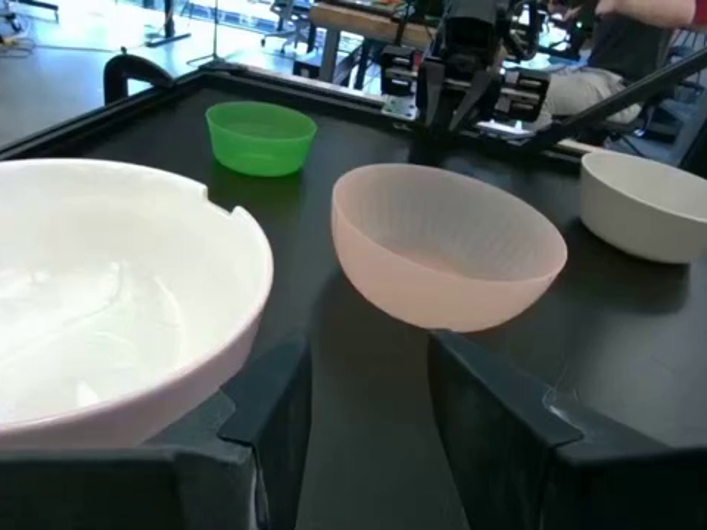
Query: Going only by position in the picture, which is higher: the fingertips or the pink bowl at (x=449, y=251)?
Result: The pink bowl at (x=449, y=251)
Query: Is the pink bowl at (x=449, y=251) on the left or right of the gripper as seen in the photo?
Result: Right
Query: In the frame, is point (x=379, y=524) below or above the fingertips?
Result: Below
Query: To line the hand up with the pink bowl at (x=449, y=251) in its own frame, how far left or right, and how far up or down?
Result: Right by 9.8 cm, then down by 7.3 cm
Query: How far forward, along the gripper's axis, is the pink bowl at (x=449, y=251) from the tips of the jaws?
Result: 30.3 cm
